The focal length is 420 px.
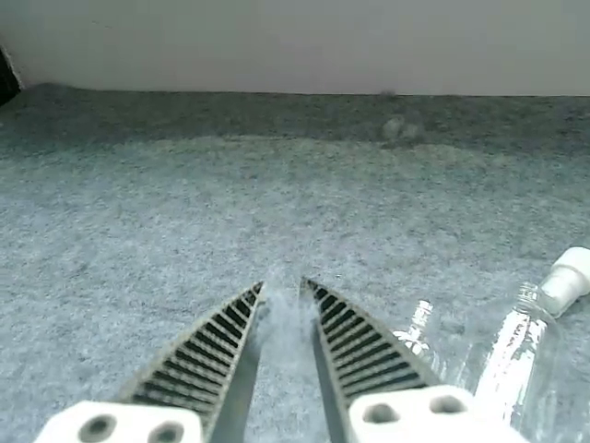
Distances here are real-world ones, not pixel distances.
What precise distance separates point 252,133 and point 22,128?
0.26 m

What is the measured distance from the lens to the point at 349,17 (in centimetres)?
39.9

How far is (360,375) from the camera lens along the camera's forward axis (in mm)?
92

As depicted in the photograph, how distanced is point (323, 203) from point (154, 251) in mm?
128

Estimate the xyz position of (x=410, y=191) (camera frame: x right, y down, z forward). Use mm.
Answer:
(89, -22, 319)

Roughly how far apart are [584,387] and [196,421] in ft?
0.68

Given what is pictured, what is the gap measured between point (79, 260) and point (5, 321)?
57mm

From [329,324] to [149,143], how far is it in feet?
1.14

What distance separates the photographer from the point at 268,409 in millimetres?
206

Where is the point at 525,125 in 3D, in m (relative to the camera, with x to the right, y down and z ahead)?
(0.205, -0.085, 0.372)

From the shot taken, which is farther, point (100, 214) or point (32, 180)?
point (32, 180)

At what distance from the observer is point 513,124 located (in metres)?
0.38

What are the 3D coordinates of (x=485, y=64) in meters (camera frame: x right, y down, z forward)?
(0.183, -0.150, 0.400)

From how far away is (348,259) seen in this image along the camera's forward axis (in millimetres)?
273

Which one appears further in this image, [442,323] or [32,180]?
[32,180]

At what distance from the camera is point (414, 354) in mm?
94

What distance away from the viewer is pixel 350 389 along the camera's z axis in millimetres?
88

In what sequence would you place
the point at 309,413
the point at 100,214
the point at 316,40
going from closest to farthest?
the point at 309,413 < the point at 100,214 < the point at 316,40

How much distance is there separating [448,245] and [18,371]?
26.9 cm

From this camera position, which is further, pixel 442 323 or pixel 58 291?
pixel 58 291

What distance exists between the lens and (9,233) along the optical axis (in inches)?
12.77

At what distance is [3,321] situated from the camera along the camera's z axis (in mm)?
261

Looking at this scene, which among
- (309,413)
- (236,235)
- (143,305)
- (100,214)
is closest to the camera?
(309,413)
